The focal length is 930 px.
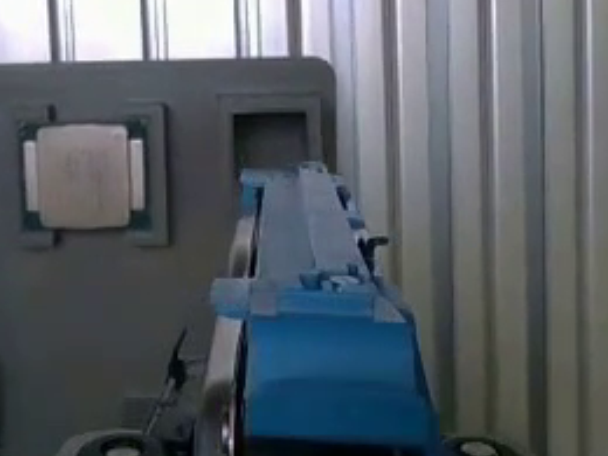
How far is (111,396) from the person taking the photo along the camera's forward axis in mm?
398

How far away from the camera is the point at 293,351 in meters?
0.114

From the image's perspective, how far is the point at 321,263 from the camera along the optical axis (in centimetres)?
14.1

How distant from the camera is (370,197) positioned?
1.291 feet

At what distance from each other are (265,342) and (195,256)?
0.276m

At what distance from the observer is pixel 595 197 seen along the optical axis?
1.318 ft

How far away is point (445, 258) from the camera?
40.3 cm

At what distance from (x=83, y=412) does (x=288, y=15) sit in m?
0.189

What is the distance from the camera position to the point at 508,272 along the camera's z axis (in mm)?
405

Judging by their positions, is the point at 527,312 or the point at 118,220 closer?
the point at 118,220

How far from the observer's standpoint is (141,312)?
1.284ft

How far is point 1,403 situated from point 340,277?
0.996 feet

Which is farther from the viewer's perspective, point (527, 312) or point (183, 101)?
point (527, 312)

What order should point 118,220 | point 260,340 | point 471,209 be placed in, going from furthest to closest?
point 471,209
point 118,220
point 260,340

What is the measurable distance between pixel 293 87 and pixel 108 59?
0.078m

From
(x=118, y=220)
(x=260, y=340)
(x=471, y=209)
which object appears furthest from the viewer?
(x=471, y=209)

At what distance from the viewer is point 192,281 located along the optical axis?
0.390 m

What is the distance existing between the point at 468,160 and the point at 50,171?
6.79 inches

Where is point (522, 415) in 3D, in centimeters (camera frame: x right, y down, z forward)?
(9.2, 7.8, 41.7)

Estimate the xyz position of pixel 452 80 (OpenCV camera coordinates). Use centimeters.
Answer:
(6.1, -6.2, 38.9)

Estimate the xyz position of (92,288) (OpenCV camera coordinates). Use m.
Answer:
(-0.089, 0.025, 0.388)

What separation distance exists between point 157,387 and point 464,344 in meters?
0.131
